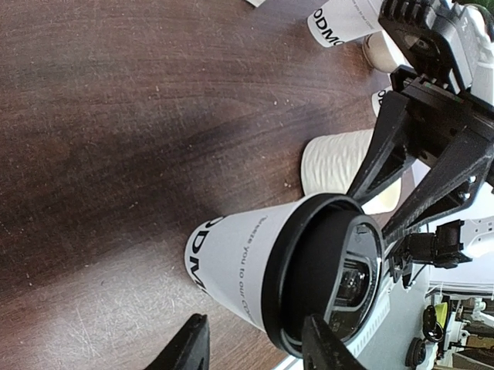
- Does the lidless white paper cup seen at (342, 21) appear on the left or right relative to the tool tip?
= right
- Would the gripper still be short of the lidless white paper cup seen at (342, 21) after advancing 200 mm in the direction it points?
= yes
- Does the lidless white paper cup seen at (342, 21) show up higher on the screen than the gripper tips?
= yes
